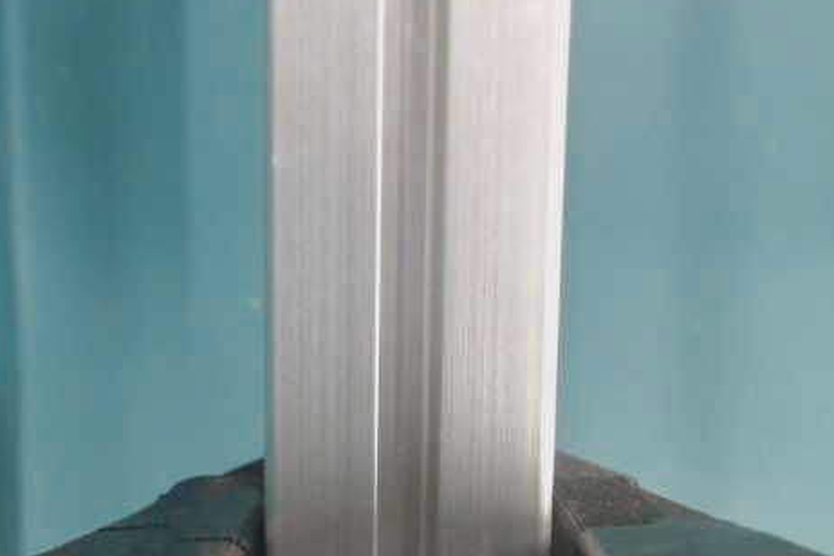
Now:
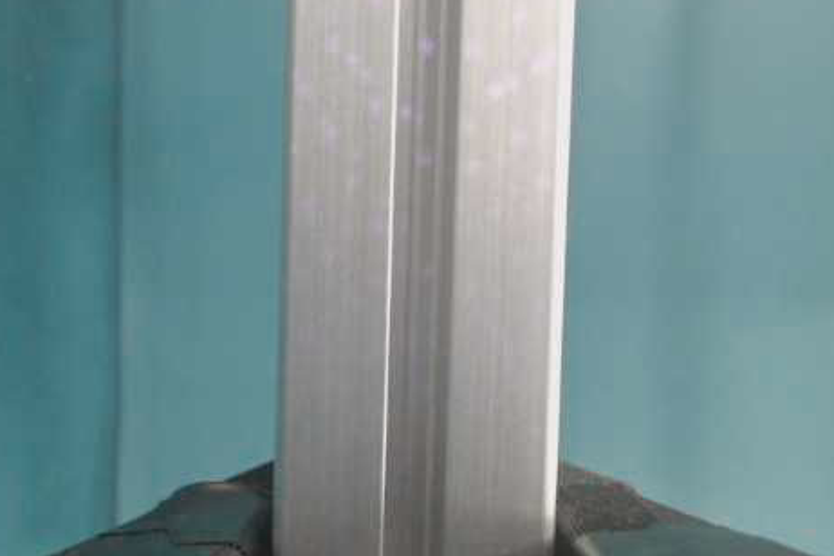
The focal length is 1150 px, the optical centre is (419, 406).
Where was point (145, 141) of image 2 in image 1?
[42, 28]
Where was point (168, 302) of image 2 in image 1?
[78, 227]
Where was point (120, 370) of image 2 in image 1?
[22, 313]
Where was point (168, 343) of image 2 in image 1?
[80, 279]
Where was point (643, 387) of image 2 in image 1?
[661, 321]
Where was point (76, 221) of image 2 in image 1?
out of view
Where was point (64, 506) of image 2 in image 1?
out of view
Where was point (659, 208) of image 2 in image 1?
[680, 99]
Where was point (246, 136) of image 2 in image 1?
[166, 18]
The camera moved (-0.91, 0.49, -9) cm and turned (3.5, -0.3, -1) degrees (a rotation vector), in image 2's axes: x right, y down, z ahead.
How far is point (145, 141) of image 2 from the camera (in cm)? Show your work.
Match in image 1: (42, 28)
Lens distortion: small
With the camera's turn undone = (42, 28) rotated by (-3.5, 0.3, 1) degrees = (61, 99)
Disparity in x = 61 - 145 = -84 px
Pixels from centre = 61 - 419 = -358 px
Depth = (focal length * move right - pixels from centre * move ahead) / disparity = (1150 * (-0.91) - (-358) * (-9)) / (-84) = (-1046.5 - 3222) / (-84) = -4268.5 / (-84) = 50.8 cm
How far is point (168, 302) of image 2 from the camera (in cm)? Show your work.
Match in image 1: (78, 227)
Lens distortion: small
With the camera's turn undone = (78, 227) rotated by (-3.5, 0.3, 1) degrees = (90, 293)
Disparity in x = 90 - 168 = -78 px
Pixels from centre = 90 - 419 = -329 px
Depth = (focal length * move right - pixels from centre * move ahead) / disparity = (1150 * (-0.91) - (-329) * (-9)) / (-78) = (-1046.5 - 2961) / (-78) = -4007.5 / (-78) = 51.4 cm
